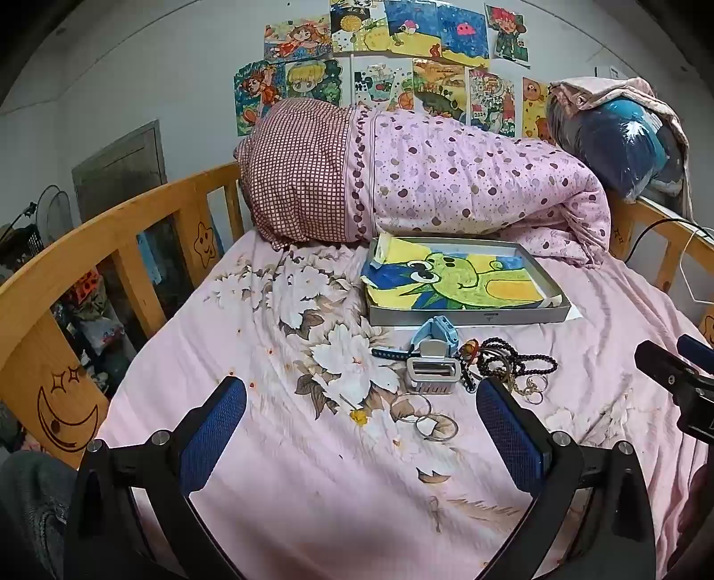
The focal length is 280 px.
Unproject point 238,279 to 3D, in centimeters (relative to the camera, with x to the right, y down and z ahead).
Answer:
(-21.2, -3.9, 45.6)

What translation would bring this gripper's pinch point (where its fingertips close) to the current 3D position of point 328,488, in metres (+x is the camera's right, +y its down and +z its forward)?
(-0.025, 0.128, 0.067)

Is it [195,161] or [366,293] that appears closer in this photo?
[366,293]

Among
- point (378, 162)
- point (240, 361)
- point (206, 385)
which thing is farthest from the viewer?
point (378, 162)

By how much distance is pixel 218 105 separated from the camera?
0.918m

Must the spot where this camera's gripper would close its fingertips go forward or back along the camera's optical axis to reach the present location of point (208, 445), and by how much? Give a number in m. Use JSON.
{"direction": "back", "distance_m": 0.057}

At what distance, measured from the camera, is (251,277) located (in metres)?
0.465

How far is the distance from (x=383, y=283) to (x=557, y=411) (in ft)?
1.151

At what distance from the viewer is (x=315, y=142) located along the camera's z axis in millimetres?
543

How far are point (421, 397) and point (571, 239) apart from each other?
0.601 metres

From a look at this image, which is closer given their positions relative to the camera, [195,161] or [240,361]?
[240,361]

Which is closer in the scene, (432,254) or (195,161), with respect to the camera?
(432,254)

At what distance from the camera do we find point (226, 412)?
9.0 cm

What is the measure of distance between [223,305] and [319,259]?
23.7 cm

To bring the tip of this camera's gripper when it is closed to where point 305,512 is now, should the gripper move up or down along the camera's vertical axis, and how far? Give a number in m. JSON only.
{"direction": "down", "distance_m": 0.142}

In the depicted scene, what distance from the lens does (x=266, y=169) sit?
1.799 feet

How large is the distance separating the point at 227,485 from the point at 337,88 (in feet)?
4.338

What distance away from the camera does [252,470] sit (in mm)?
206

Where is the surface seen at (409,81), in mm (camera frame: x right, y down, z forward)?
(227, -973, 912)

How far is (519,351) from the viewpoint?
0.333 metres

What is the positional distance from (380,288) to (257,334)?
22.1cm

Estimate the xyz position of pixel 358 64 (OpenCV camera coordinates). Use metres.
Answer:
(0.001, -1.027, 0.864)

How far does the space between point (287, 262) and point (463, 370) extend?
15.57 inches

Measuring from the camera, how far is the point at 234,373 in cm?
30.9

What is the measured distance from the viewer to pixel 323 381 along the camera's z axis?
12.08 inches

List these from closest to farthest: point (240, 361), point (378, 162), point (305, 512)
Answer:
point (305, 512) → point (240, 361) → point (378, 162)

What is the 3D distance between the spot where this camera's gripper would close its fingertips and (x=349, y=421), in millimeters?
156
